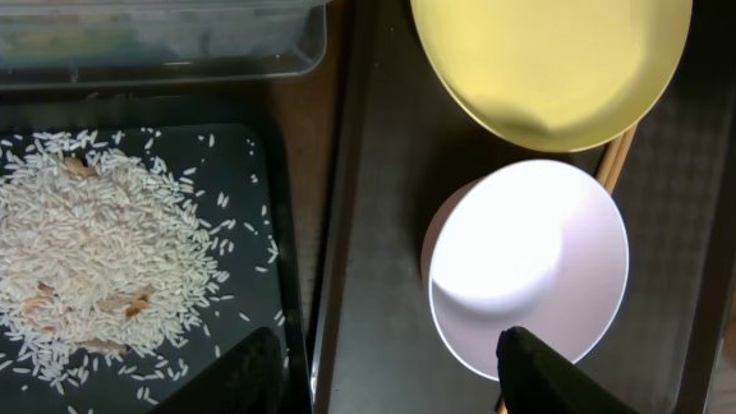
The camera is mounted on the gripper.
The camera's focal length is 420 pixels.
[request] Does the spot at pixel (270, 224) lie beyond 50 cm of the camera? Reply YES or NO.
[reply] NO.
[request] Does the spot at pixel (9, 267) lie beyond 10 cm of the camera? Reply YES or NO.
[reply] YES.
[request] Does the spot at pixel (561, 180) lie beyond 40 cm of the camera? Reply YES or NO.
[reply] NO.
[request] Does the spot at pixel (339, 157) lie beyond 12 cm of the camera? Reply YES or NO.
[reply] YES.
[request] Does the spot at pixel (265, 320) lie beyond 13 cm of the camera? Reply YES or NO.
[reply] YES.
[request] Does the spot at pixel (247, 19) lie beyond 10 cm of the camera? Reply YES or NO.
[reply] YES.
